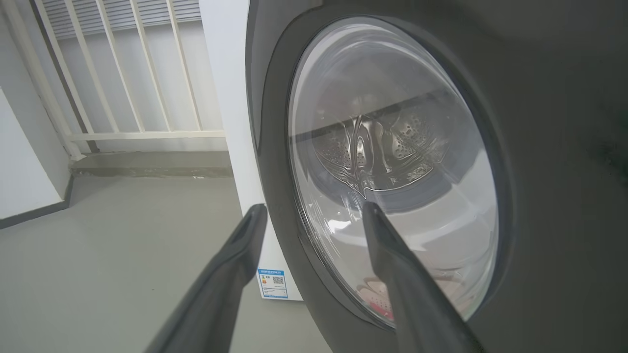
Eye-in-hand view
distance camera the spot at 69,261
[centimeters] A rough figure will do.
81 cm.
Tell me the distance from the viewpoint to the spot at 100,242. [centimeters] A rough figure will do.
It's 89 cm away.
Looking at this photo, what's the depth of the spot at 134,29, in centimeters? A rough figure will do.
Around 110 cm.
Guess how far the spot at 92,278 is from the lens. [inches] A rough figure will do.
Somewhere near 29 in.
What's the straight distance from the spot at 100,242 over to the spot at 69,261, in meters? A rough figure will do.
0.10 m
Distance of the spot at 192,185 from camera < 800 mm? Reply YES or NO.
NO
